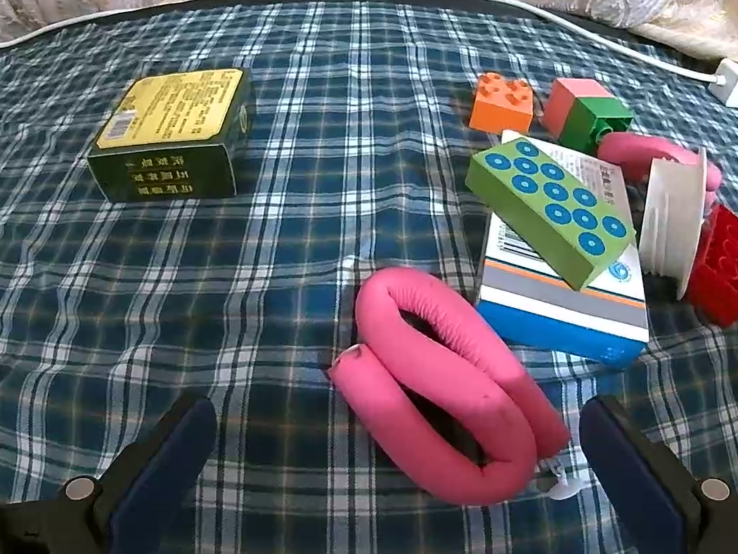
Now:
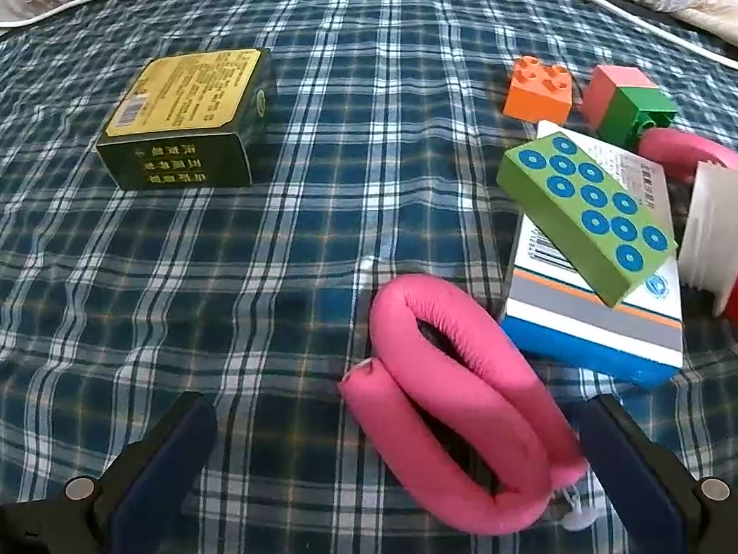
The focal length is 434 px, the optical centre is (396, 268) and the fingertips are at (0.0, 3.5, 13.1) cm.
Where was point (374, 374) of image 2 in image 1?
[361, 359]
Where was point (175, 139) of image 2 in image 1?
[165, 151]
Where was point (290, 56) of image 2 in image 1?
[267, 78]
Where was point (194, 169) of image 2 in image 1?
[181, 180]
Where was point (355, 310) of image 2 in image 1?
[339, 304]
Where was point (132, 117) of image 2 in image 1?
[122, 131]
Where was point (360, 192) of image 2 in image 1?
[338, 200]
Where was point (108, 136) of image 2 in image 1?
[99, 148]
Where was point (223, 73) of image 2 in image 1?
[207, 91]
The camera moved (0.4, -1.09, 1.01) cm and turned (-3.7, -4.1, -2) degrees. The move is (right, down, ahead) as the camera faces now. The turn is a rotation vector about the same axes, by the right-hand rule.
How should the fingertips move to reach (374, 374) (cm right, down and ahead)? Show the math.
Same point in image 1: (361, 359)
Lens distortion: small
Corrected for the turn = (361, 359) rotated by (3.7, 4.1, 2) degrees = (390, 329)
Shift in y = 329 - 374 = -45 px
Pixels from centre = 329 - 268 = 61 px
Depth = (focal length × move down - pixels from centre × move ahead) / shift = (434 × (-1.09) - 61 × 1.01) / (-45) = (-473.06 - 61.61) / (-45) = -534.67 / (-45) = 11.9 cm
Right of the camera = (x - centre x) × depth / focal length = (374 - 396) × 11.9 / 434 = -0.6 cm
Down from the camera = (y - centre y) × depth / focal length = (374 - 268) × 11.9 / 434 = 2.9 cm
From the fingertips = (right, down, depth) - fingertips = (-0.6, 2.9, 11.9) - (0.0, 3.5, 13.1) = (-0.6, -0.6, -1.2) cm
Between the fingers? yes
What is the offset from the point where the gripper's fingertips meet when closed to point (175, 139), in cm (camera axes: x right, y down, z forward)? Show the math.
Same point in image 1: (165, 151)
Lens distortion: too large to triangulate
Estimated depth ≈ 14.5 cm
Right of the camera ≈ -8.5 cm
Down from the camera ≈ -4.9 cm
From the fingertips = (right, down, depth) - fingertips = (-8.5, -4.9, 14.5) - (0.0, 3.5, 13.1) = (-8.5, -8.4, 1.4) cm
Between the fingers? no
